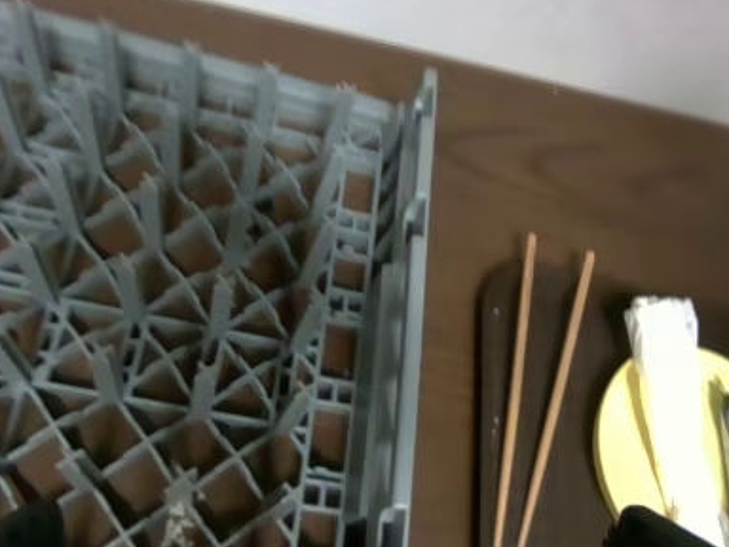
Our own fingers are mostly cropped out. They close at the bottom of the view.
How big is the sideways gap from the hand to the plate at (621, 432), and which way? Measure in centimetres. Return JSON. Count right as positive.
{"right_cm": 21.0}
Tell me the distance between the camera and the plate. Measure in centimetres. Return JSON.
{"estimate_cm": 46.0}
